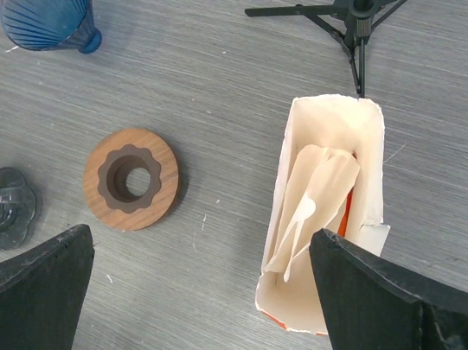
From the hand's current position, the box at (365,152) is to the right.
The box at (365,152) lies ahead of the gripper tips, along the gripper axis, by 81 mm.
